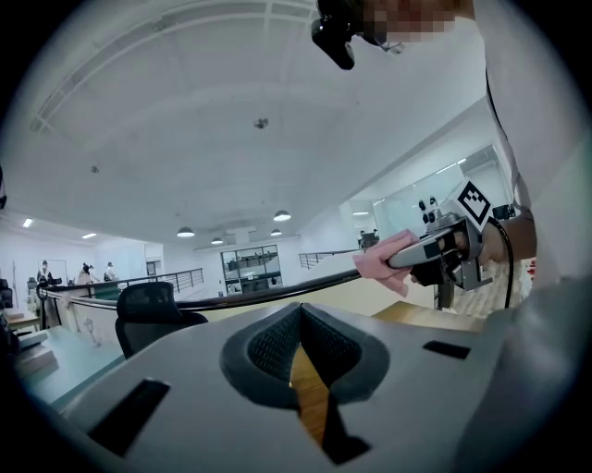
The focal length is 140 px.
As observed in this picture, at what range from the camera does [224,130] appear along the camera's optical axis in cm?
207.8

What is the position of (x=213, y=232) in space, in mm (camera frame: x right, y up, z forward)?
(-3813, 108, 5643)

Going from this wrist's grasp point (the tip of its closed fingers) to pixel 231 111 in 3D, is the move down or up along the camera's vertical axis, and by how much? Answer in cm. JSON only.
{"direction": "up", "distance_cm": 213.3}

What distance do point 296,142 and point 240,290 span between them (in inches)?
244.66

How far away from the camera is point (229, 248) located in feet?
19.91

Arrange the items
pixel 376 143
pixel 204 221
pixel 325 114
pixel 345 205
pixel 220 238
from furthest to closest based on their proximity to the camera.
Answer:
pixel 220 238
pixel 204 221
pixel 345 205
pixel 325 114
pixel 376 143

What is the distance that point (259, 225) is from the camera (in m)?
6.06

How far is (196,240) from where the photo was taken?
5388 millimetres

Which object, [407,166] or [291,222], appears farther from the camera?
[291,222]

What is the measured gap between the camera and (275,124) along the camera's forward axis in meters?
2.22

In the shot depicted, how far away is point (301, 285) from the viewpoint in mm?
738

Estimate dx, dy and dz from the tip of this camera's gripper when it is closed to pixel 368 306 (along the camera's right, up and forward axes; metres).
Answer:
(0.415, -0.384, 0.636)

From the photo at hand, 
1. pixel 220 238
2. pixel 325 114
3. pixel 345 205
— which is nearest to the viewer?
pixel 325 114

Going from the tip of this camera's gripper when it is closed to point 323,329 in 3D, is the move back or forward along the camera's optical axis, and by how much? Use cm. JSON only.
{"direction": "back", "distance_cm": 3.4}

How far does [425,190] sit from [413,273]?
13.645 feet

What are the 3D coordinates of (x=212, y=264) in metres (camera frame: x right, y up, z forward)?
(-4.012, -1.390, 5.789)

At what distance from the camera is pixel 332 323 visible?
72 millimetres

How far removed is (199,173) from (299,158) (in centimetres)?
253.8

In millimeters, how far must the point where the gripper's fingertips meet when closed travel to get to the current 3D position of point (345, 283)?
711

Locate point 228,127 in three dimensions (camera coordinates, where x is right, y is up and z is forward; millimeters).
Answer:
(-1314, 1985, 2048)

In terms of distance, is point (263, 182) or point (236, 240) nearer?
point (263, 182)

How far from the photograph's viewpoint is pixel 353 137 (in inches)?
88.72

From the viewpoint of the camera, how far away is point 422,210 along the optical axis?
289.3 centimetres

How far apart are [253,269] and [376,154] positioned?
6136 mm

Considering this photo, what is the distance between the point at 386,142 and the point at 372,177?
2.004 feet

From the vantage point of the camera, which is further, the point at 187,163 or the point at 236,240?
the point at 236,240

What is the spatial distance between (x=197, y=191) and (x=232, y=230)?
2.60 m
